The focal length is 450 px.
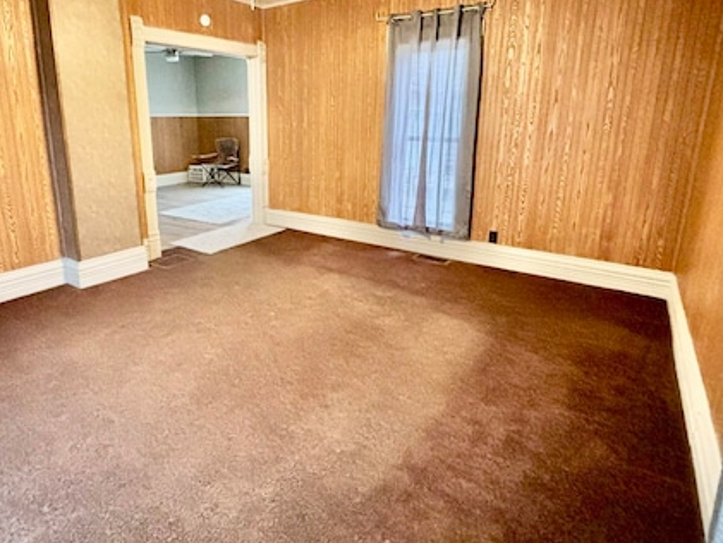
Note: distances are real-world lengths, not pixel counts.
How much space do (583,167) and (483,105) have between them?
35.7 inches

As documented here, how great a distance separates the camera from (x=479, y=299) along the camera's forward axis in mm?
3364

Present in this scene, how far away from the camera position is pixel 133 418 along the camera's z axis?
185cm

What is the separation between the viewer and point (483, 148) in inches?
154

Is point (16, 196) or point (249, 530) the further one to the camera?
point (16, 196)

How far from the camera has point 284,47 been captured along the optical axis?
15.1ft

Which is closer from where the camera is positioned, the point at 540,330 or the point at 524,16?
the point at 540,330

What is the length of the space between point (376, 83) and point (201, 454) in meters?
3.65

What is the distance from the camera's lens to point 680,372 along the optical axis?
248 centimetres

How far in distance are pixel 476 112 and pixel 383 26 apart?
1.22m

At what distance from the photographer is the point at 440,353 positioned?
259cm

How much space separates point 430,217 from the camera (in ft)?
13.7

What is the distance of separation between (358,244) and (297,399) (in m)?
2.73

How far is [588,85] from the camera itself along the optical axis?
11.3 ft

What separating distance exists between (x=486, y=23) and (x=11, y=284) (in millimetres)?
4153

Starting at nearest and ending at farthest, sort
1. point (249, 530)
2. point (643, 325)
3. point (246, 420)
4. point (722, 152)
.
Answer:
point (249, 530) < point (246, 420) < point (722, 152) < point (643, 325)

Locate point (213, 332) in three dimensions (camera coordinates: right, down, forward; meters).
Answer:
(-0.91, 0.36, 2.63)

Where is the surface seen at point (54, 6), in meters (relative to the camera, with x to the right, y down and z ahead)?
(-2.09, -1.80, 2.66)

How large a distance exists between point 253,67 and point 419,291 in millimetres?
3211

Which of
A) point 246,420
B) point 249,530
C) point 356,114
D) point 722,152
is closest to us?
point 249,530

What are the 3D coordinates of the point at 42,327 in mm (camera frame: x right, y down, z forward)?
(-1992, 347, 2549)

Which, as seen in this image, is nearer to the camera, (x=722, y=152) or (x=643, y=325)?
(x=722, y=152)

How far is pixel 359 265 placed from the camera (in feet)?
13.1
